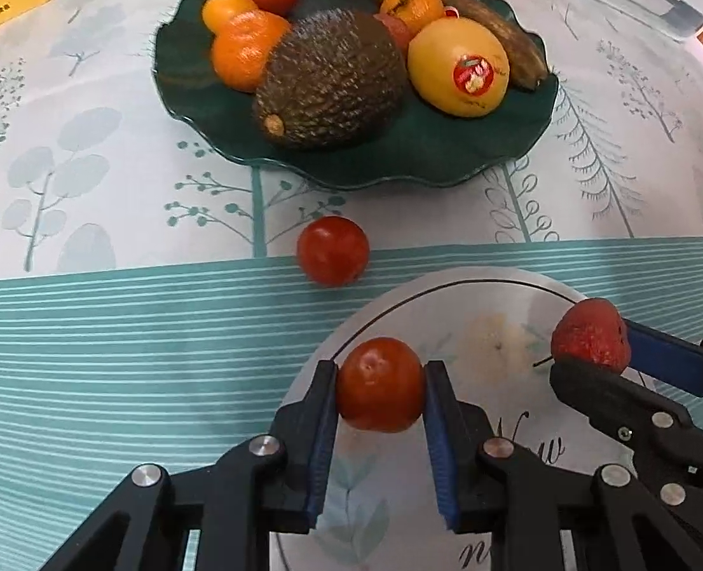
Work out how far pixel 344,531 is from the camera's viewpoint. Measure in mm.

It's 131 mm away.

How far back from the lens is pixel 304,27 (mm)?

Approximately 135 mm.

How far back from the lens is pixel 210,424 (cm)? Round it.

14 cm.

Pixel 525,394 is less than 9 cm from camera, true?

no

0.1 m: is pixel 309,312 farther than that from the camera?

yes

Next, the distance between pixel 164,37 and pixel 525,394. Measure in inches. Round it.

That's roughly 11 in.

